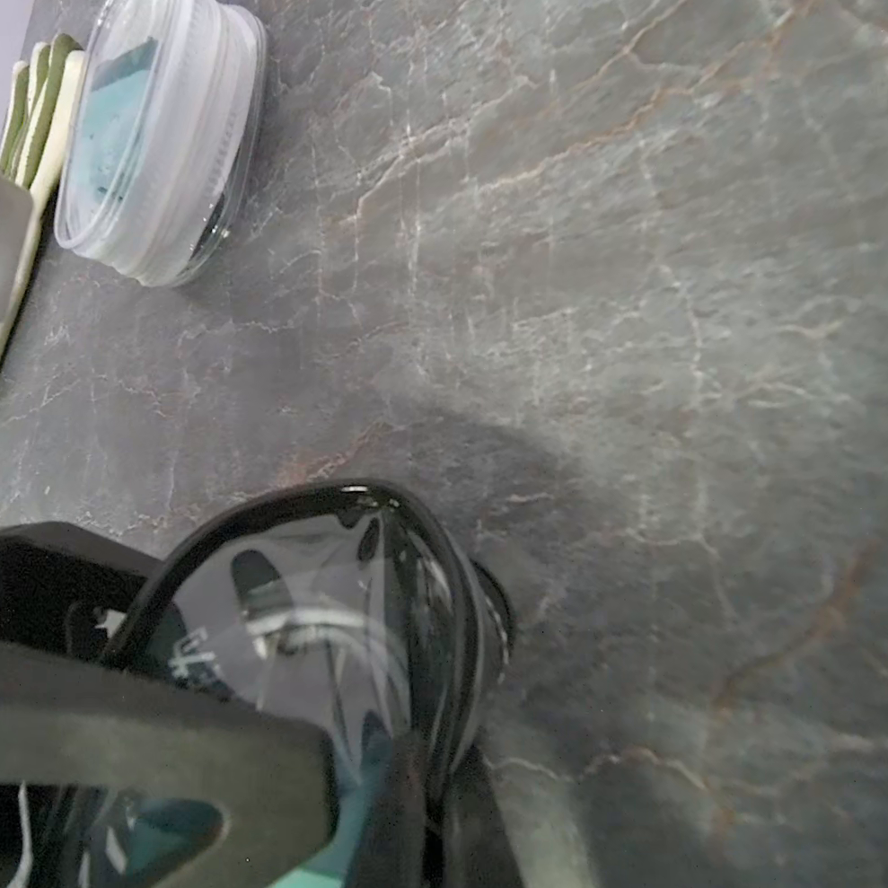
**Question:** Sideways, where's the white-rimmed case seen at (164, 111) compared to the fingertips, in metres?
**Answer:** To line the gripper up with the white-rimmed case seen at (164, 111), it needs to move 0.082 metres to the left.

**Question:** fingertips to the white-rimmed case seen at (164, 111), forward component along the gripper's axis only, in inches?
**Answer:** Looking down the gripper's axis, the fingertips are behind the white-rimmed case seen at (164, 111) by 5.7 inches.

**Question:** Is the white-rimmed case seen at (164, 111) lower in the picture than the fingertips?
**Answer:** No.

